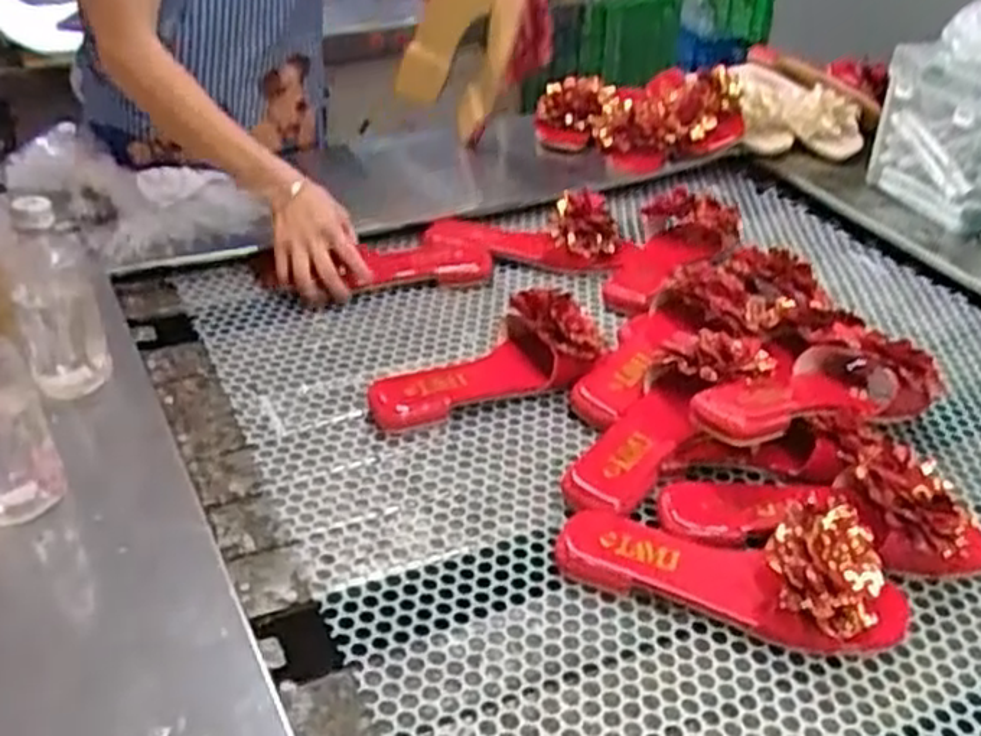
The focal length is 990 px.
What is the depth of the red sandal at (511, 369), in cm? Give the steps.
Edge pixels: (382, 431), (581, 306)
True size ~ 22.5 cm
Apparent size = sqrt((581 - 382)**2 + (431 - 306)**2) = 235 px
Depth = focal length * true size / apparent size = 990 * 22.5 / 235 = 94.8 cm
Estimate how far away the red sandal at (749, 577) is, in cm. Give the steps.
Edge pixels: (554, 544), (905, 633)
True size ~ 26.8 cm
Apparent size = sqrt((905 - 554)**2 + (633 - 544)**2) = 362 px
Depth = focal length * true size / apparent size = 990 * 26.8 / 362 = 73.3 cm
